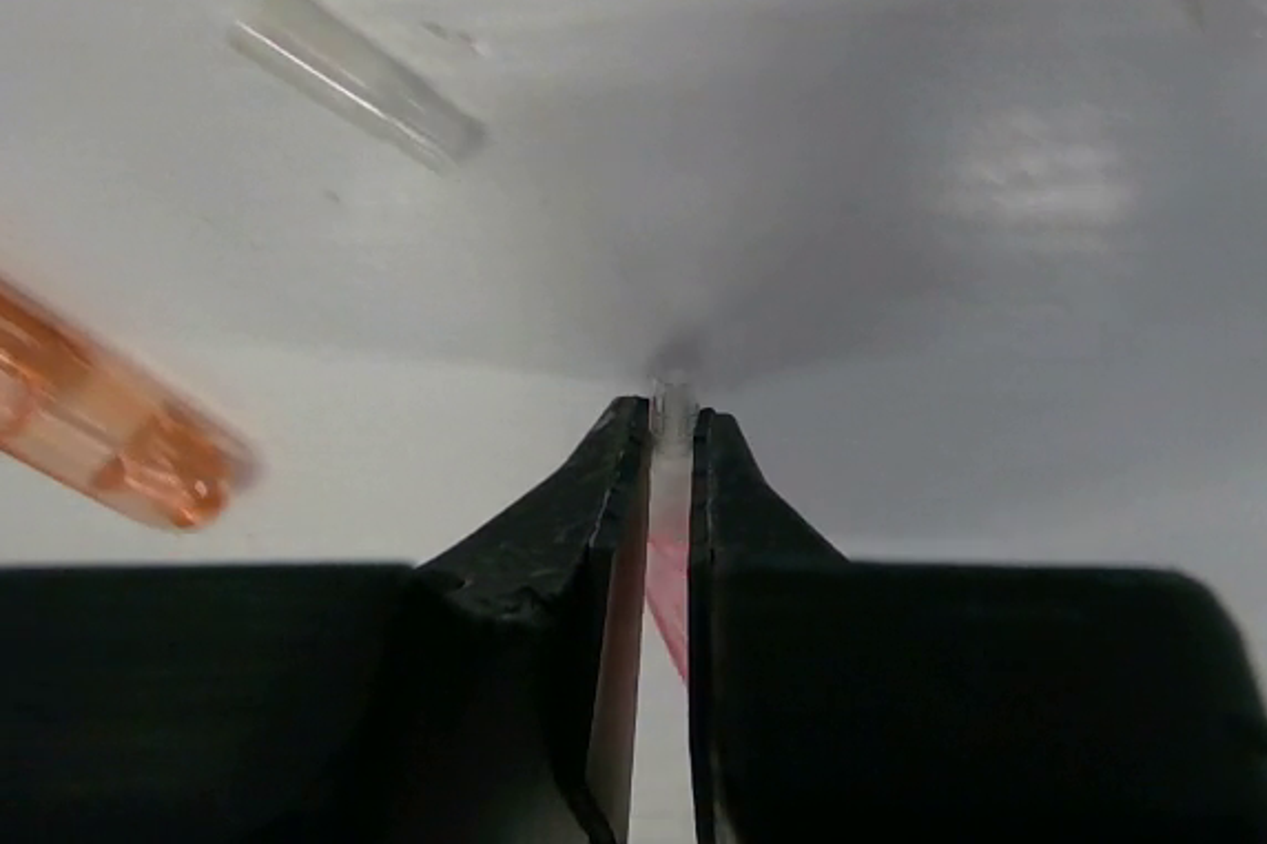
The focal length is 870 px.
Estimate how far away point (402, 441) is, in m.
0.17
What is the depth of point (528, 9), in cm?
12.3
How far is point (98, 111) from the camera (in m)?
0.13
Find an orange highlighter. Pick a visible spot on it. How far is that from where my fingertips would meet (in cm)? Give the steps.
Where the fingertips would meet: at (673, 426), depth ~ 14.9 cm
Orange highlighter: at (98, 426), depth ~ 15.7 cm
Ahead = object depth - fingertip depth = 15.7 - 14.9 = 0.8 cm
Right of the fingertips ~ -10.5 cm
Down from the fingertips ~ 0.1 cm
Total distance = sqrt(ahead**2 + right**2 + down**2) = sqrt(0.8**2 + (-10.5)**2 + 0.1**2) = 10.5 cm
